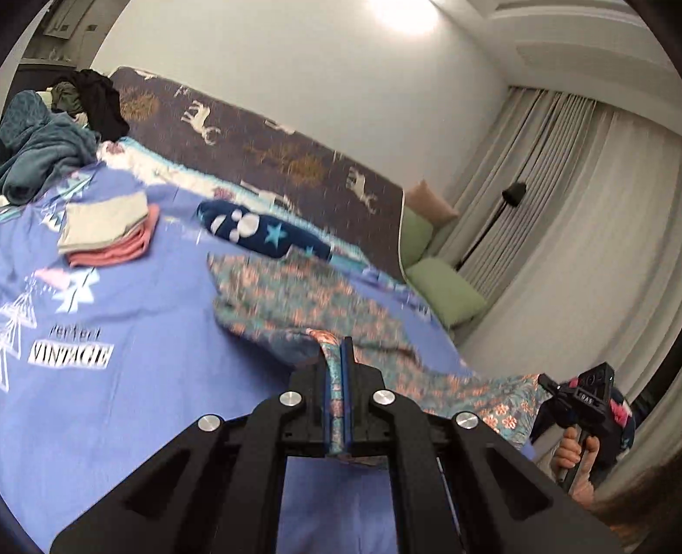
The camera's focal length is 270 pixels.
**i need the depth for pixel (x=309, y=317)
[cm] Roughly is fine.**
About 45cm.

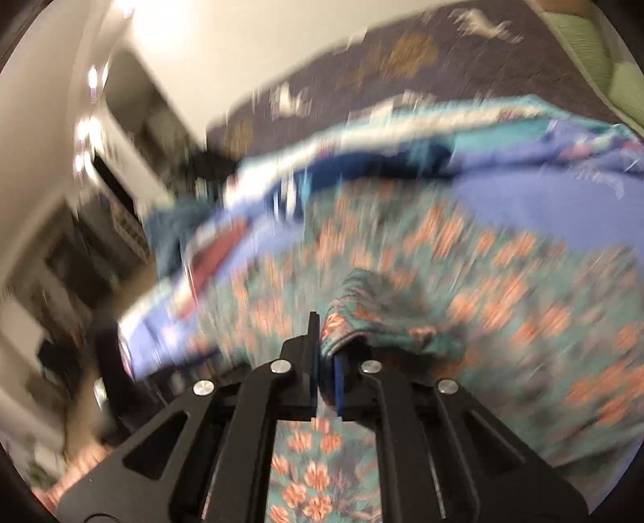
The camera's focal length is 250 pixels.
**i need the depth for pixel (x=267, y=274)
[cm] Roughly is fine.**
About 31cm.

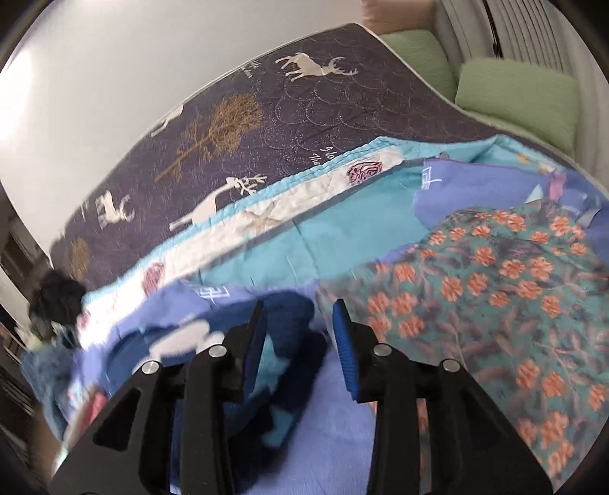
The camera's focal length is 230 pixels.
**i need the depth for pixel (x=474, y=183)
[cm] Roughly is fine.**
About 28cm.

